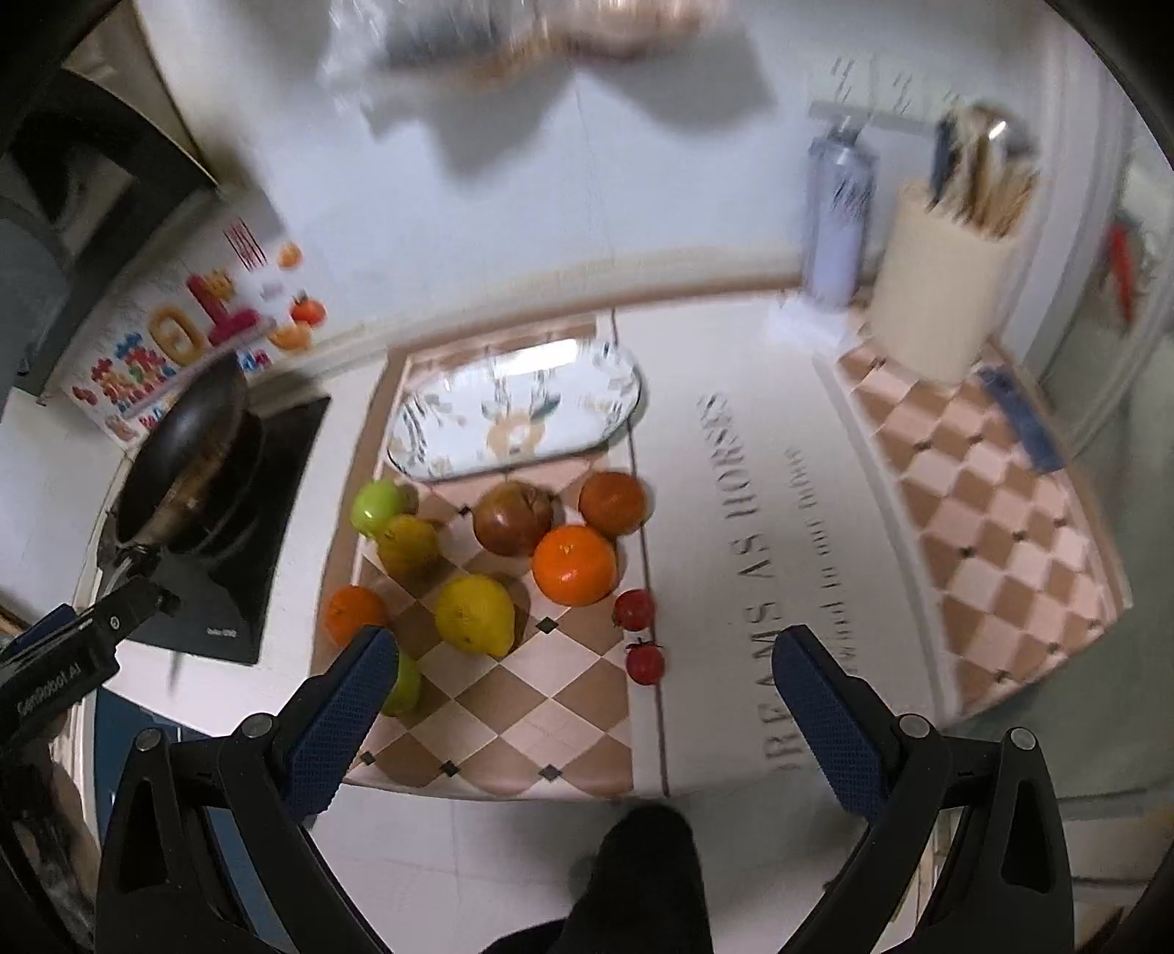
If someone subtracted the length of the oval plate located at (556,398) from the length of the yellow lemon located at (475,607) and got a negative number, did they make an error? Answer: no
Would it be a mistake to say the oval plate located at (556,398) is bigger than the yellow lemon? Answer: no
